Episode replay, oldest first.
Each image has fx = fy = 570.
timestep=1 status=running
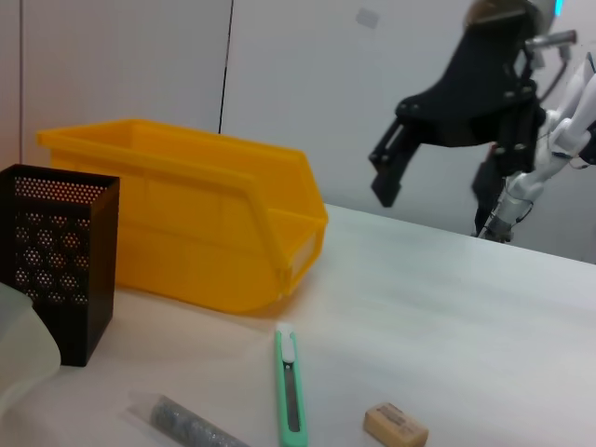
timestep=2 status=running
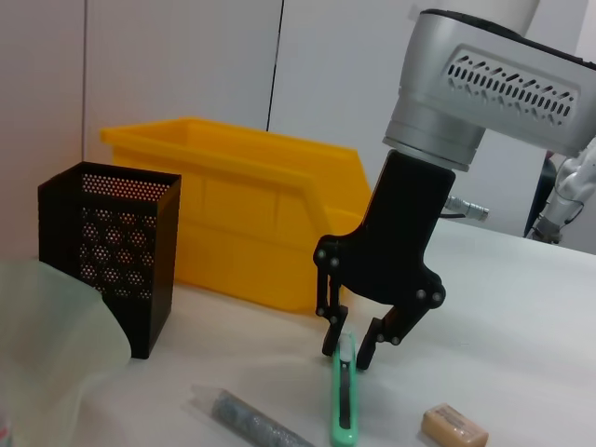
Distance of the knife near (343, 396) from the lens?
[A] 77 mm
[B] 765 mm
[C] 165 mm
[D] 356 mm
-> D
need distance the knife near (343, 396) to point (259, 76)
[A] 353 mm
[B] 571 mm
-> B
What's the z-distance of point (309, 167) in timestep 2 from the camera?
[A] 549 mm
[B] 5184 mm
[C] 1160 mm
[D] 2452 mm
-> A
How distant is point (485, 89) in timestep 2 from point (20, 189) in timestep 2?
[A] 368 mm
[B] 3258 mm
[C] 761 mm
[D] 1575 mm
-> A
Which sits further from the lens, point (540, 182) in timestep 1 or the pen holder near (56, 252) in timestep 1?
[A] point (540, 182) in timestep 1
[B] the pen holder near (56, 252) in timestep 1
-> A
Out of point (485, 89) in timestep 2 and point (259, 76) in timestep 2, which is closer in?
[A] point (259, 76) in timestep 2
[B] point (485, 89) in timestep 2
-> B
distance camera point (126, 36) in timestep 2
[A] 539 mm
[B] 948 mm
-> A
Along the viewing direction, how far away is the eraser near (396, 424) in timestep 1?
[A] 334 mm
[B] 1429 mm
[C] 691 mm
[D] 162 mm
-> A
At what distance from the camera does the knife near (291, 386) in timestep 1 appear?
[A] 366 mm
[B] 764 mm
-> A
